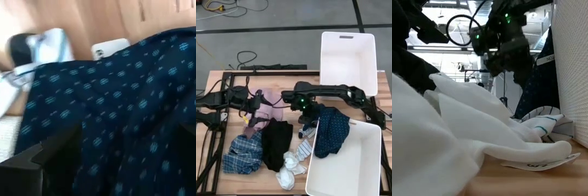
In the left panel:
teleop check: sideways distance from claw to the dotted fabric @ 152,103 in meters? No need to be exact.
Right by 0.02 m
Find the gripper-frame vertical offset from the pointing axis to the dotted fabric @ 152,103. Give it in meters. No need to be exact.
Up by 0.01 m
